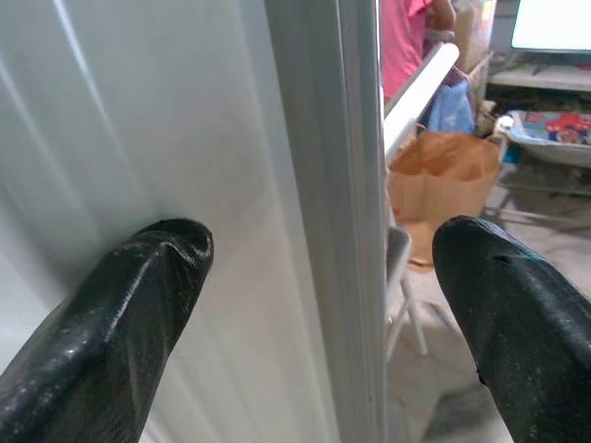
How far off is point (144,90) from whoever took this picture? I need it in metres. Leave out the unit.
0.087

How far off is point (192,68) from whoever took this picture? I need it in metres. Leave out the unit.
0.097

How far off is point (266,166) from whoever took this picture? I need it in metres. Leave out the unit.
0.140

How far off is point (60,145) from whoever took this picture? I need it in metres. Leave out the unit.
0.074

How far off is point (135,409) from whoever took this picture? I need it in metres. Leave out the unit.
0.067

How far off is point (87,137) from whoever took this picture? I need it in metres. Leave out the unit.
0.079

